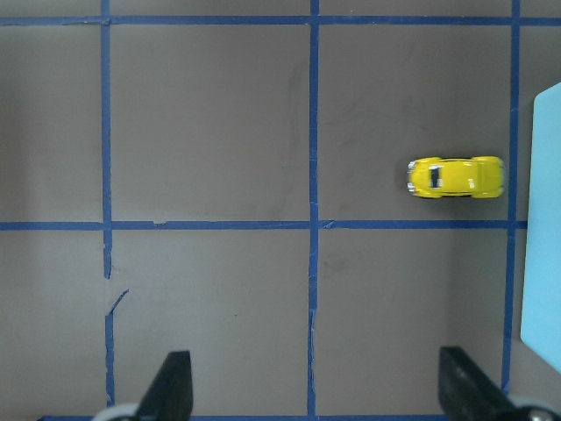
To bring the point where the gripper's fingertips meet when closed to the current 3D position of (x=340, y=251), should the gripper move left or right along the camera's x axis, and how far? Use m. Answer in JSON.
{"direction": "right", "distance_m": 0.055}

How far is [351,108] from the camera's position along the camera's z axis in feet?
1.565

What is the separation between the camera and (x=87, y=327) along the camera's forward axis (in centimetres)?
48.9

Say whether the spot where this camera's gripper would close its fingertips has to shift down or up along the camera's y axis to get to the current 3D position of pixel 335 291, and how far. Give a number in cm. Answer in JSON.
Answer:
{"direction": "down", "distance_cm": 4.1}

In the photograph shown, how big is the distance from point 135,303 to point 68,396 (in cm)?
14.3

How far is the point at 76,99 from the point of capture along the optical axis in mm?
473

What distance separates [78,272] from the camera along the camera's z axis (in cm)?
48.5

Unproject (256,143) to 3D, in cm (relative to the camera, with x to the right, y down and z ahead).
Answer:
(-3.5, -7.6, 47.8)

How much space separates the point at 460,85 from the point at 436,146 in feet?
0.248

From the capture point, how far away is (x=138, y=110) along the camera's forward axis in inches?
18.69

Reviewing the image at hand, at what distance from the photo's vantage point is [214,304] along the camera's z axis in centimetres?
48.9

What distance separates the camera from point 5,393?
493mm

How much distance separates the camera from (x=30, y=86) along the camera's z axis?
0.472 meters

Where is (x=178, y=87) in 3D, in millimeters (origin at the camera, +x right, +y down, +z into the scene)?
(-126, -141, 474)

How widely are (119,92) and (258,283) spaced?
0.912 feet

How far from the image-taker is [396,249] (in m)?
0.487

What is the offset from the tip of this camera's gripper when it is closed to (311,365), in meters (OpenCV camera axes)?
(0.021, 0.133, 0.336)

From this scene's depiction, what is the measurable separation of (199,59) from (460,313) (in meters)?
0.435

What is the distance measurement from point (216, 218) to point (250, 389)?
214 mm

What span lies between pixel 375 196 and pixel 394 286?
11.2 centimetres

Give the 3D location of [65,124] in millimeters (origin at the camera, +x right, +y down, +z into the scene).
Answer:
(-259, -97, 475)

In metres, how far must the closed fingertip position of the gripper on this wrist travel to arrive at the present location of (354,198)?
0.339
